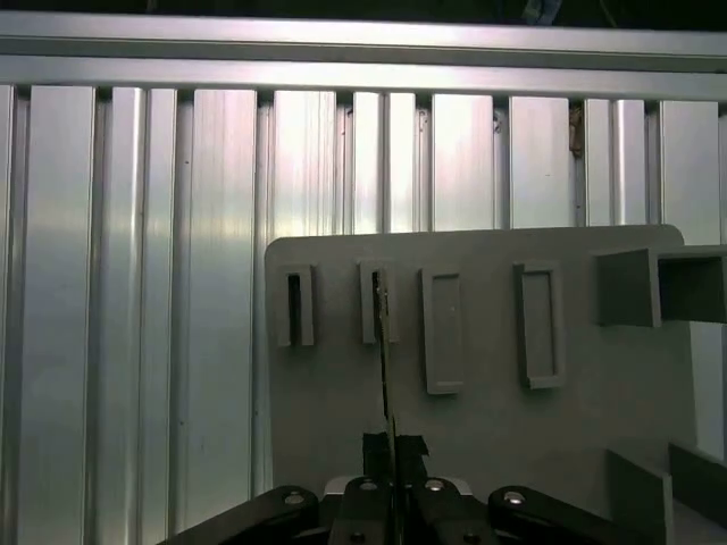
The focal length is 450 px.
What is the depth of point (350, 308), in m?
0.213
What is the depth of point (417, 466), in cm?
12.7
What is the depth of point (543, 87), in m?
0.229
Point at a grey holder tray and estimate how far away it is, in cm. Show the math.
Pixel: (531, 385)
Edge pixels: (270, 384), (692, 384)
Span in pixels = 692 - 270 = 422 px
Real span ≈ 20.5 cm
Distance from the camera = focal length × real span / span in pixels = 450 × 20.5 / 422 = 21.9 cm
